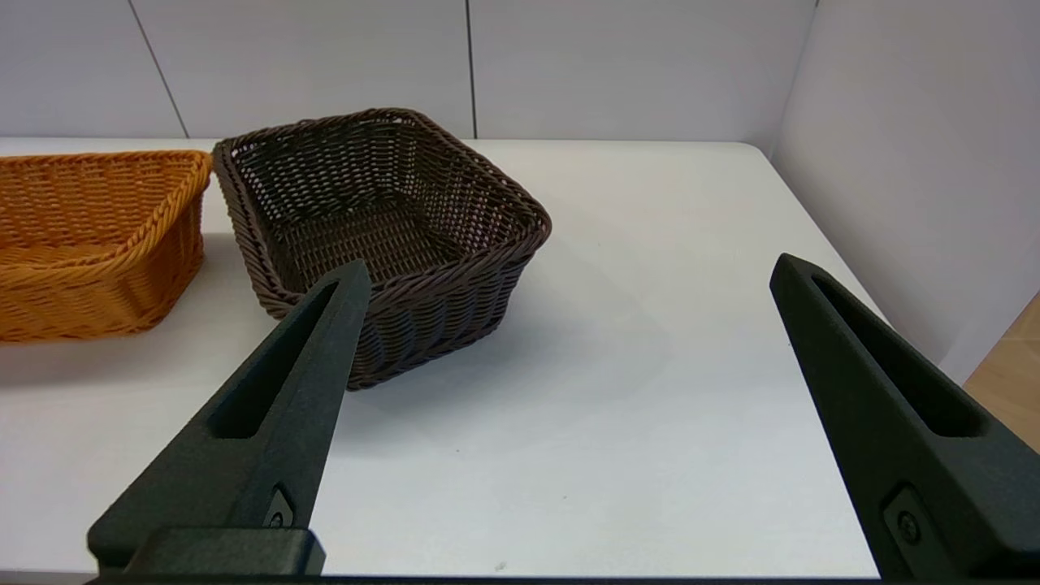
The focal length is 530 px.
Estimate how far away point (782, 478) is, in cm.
32.7
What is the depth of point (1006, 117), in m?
0.375
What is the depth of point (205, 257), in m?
0.507
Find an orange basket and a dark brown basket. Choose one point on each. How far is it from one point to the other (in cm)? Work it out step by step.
Orange basket: at (99, 210), depth ≈ 49.5 cm
Dark brown basket: at (359, 185), depth ≈ 53.5 cm
Gap in the image plane ≈ 23.7 cm
Depth gap = 53.5 - 49.5 = 4.0 cm
Straight-line distance = √(gap in the image plane² + depth gap²) = √(23.7² + 4.0²) = 24.0 cm
